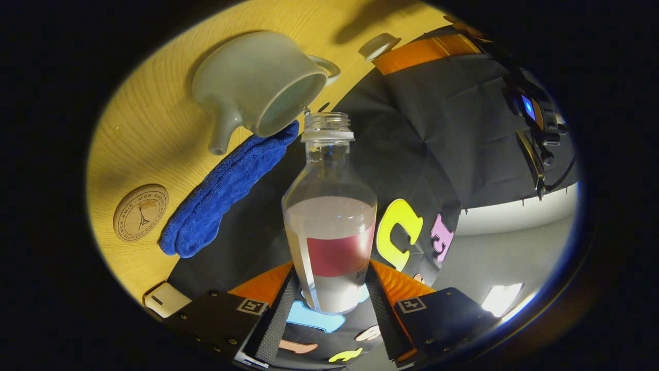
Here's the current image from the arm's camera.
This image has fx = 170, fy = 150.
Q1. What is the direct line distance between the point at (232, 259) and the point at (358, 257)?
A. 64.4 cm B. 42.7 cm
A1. B

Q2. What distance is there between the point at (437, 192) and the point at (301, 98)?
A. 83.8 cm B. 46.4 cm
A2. A

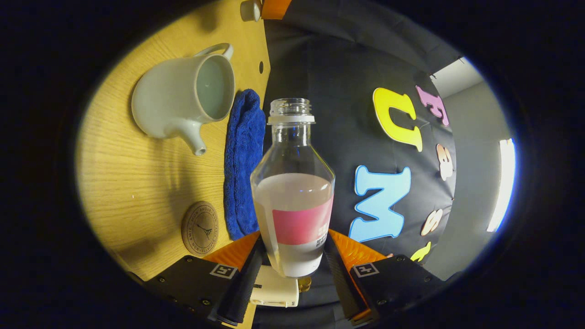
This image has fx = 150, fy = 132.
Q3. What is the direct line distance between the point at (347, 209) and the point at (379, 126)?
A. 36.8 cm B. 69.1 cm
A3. A

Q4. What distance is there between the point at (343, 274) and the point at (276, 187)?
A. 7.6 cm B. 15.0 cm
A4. A

